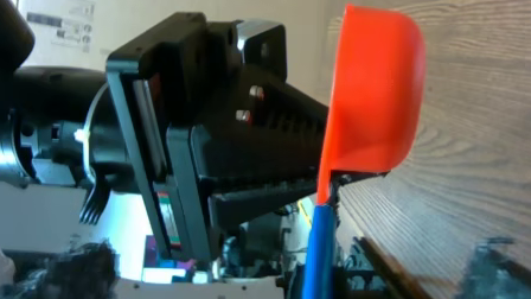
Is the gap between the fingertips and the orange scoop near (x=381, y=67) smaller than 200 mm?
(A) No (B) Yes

B

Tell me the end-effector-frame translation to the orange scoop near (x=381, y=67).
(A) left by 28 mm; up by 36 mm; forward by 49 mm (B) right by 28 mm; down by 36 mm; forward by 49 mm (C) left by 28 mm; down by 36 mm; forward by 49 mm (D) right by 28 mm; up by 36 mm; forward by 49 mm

D

